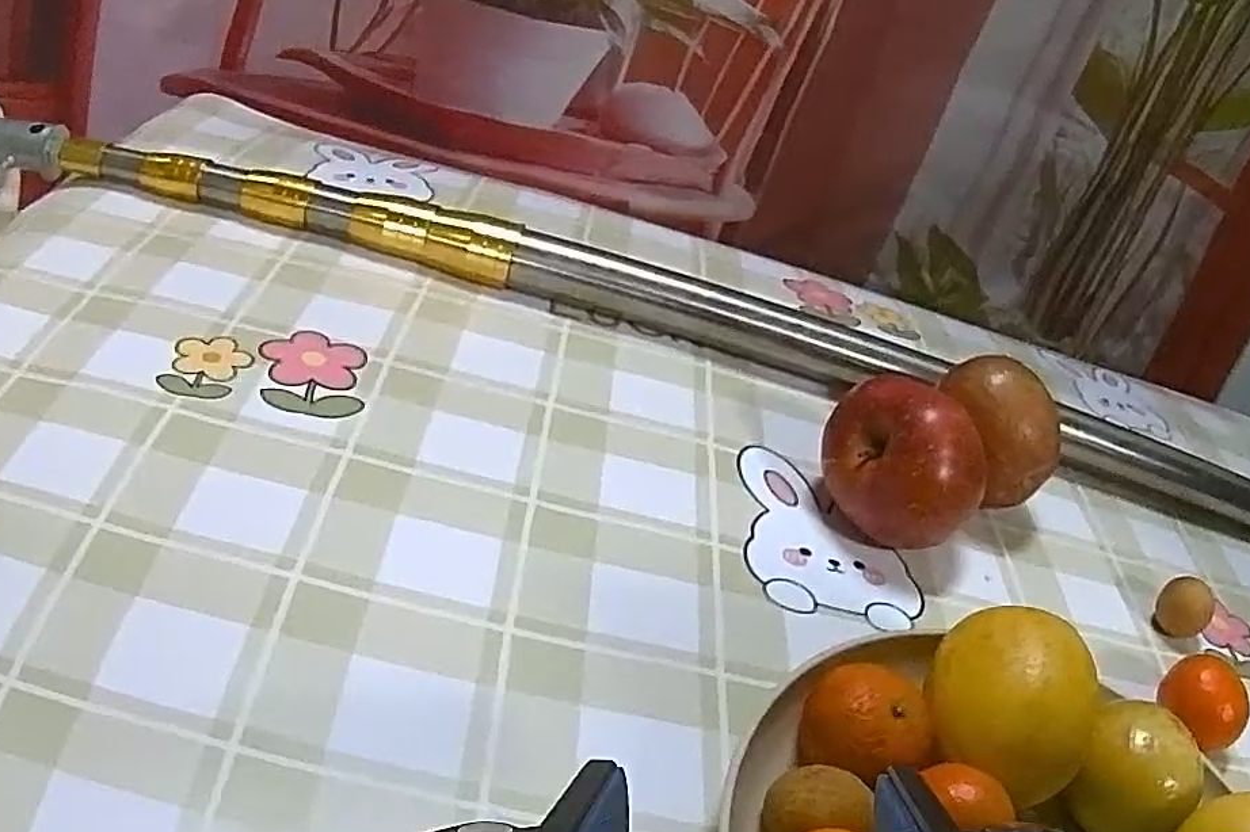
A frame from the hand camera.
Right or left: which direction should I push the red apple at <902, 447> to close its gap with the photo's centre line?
left
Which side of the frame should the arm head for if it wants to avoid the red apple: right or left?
left
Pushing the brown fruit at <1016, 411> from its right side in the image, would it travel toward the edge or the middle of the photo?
the middle
